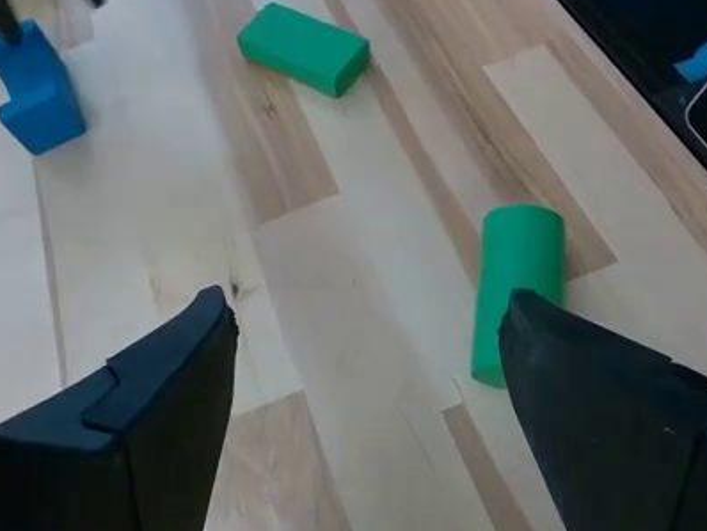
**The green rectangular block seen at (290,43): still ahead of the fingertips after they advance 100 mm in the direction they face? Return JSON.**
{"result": true}

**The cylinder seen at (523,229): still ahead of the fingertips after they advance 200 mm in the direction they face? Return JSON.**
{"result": false}

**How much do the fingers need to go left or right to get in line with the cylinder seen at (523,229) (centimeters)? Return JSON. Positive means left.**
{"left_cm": -6.4}

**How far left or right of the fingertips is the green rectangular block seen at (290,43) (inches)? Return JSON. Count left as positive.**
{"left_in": 0.9}

